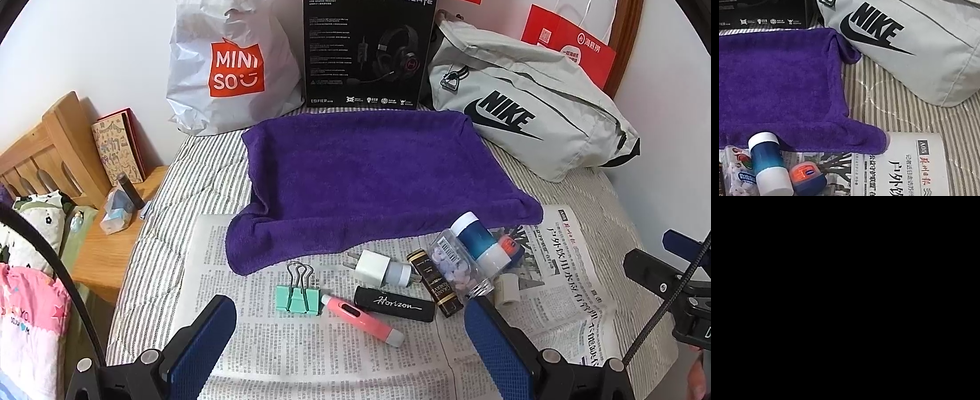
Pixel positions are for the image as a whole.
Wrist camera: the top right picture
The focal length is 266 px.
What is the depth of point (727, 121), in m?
0.342
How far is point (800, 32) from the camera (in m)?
0.418
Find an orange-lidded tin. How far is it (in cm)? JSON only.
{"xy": [808, 177], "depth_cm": 27.4}
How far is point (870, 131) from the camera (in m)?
0.301
